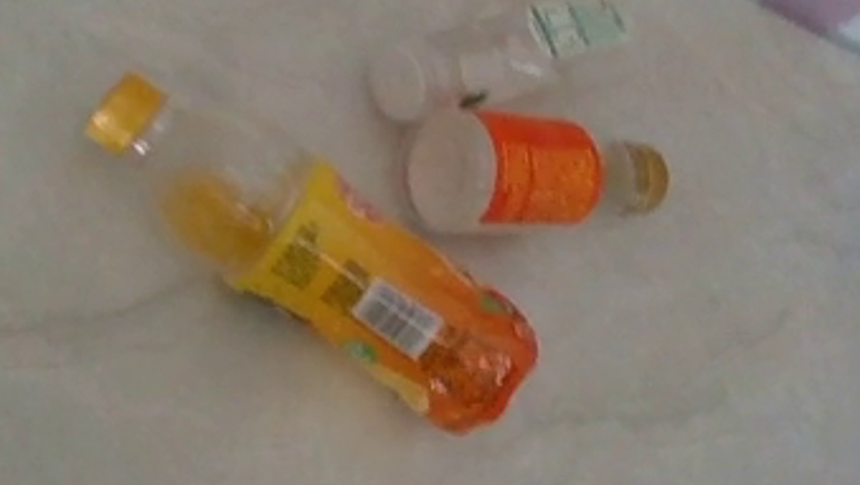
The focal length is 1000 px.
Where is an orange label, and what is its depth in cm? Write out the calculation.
Position in the image: (549, 163)
Edge pixels: (539, 120), (539, 222)
Apparent size = 222 − 120 = 102 px
Physical size ≈ 4.8 cm
Distance = focal length × physical size ÷ apparent size = 1000 × 4.8 ÷ 102 = 47.1 cm
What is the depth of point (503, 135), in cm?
45.2
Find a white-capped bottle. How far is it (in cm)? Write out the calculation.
Position in the image: (508, 54)
Edge pixels: (486, 15), (515, 97)
Apparent size = √((515 − 486)² + (97 − 15)²) = 87 px
Physical size ≈ 4.3 cm
Distance = focal length × physical size ÷ apparent size = 1000 × 4.3 ÷ 87 = 49.4 cm
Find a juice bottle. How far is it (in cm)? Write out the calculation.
Position in the image: (239, 194)
Edge pixels: (107, 95), (509, 397)
Apparent size = √((509 − 107)² + (397 − 95)²) = 503 px
Physical size ≈ 19.9 cm
Distance = focal length × physical size ÷ apparent size = 1000 × 19.9 ÷ 503 = 39.6 cm
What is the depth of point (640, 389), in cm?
52.9
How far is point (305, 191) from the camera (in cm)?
38.2
